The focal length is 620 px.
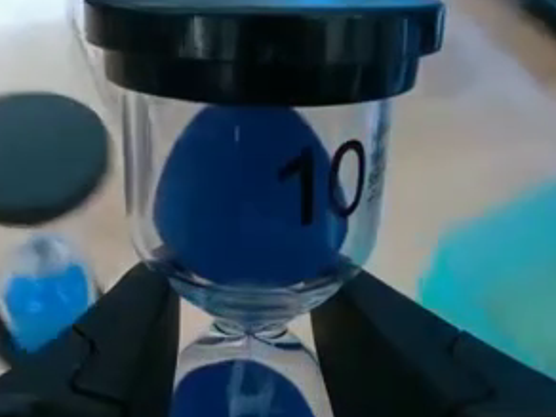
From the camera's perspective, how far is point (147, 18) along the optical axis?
0.067 m

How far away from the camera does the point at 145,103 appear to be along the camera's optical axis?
0.246 ft

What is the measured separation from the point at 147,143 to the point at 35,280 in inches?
5.85

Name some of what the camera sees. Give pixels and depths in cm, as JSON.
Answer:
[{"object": "blue hourglass", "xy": [265, 193], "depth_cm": 7.6}]

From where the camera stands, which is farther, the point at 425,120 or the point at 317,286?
the point at 425,120

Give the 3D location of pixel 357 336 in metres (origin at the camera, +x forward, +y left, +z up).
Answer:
(0.084, -0.010, -0.016)

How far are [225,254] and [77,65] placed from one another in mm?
291

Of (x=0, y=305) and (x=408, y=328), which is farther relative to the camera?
(x=0, y=305)

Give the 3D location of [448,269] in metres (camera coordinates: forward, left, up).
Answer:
(0.225, -0.058, -0.021)

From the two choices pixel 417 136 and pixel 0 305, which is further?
pixel 417 136

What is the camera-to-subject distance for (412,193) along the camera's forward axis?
1.057 ft

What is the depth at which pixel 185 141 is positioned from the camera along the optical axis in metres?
0.074

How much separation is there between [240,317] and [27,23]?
1.078ft

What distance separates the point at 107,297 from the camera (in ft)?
0.271

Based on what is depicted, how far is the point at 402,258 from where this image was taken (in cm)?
29.5

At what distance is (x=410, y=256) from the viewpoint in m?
0.297

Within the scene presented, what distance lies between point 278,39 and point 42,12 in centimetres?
34.6

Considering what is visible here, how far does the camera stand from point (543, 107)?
1.285 feet
